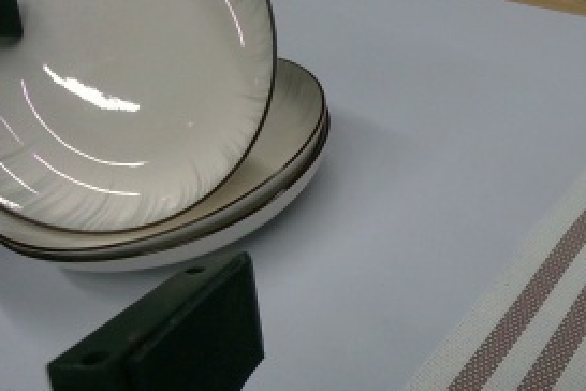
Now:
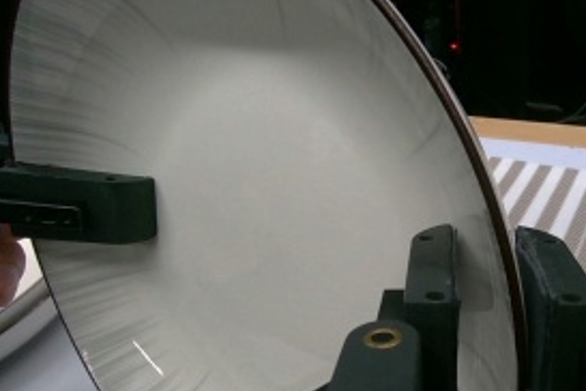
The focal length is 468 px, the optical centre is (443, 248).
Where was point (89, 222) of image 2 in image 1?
moved
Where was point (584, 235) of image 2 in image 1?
out of view
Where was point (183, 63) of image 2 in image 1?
out of view
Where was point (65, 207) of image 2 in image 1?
moved
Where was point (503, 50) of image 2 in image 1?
out of view
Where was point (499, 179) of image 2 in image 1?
out of view
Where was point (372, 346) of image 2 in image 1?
on the gripper
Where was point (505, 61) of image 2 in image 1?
out of view
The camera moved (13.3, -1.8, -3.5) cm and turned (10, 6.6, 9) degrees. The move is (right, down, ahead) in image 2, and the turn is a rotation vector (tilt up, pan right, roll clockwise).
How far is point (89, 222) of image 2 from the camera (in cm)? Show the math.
In image 1: it moved, so can't triangulate
Estimated depth ≈ 15.1 cm
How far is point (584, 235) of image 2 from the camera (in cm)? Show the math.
In image 1: out of view, so can't triangulate
Estimated depth ≈ 31.0 cm
